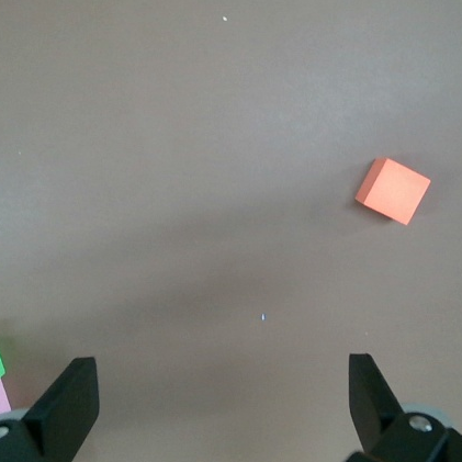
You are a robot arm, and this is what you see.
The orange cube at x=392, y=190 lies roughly 39.7 cm from the fingertips.
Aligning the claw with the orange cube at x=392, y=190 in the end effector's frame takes 18.2 cm right and 4.1 cm up.
